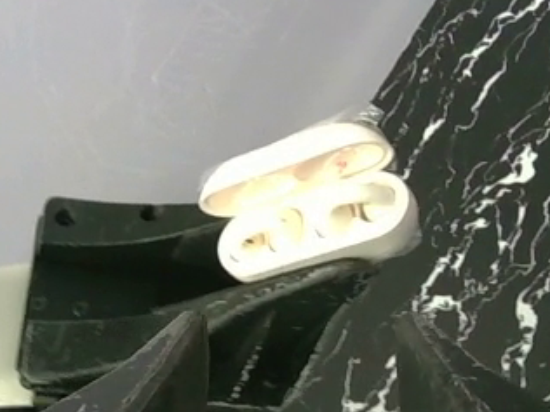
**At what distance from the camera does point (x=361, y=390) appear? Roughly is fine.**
61 cm

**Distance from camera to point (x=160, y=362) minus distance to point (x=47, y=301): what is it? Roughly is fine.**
-14 cm

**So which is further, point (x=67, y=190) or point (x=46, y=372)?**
Point (x=67, y=190)

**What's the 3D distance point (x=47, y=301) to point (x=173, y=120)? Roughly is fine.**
50 cm

